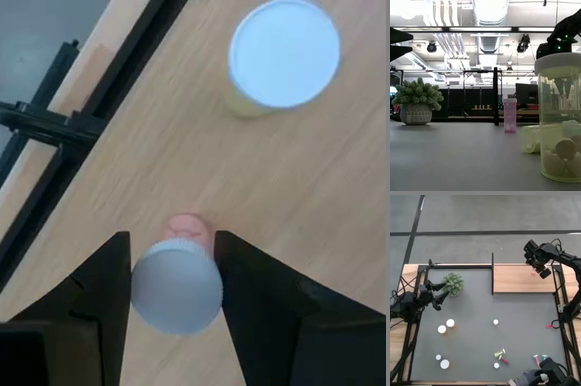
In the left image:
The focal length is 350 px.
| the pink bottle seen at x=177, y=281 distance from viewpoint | 9.5 cm |
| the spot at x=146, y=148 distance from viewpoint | 15.3 cm |
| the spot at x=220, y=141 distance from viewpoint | 15.2 cm |
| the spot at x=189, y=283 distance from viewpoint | 9.5 cm |
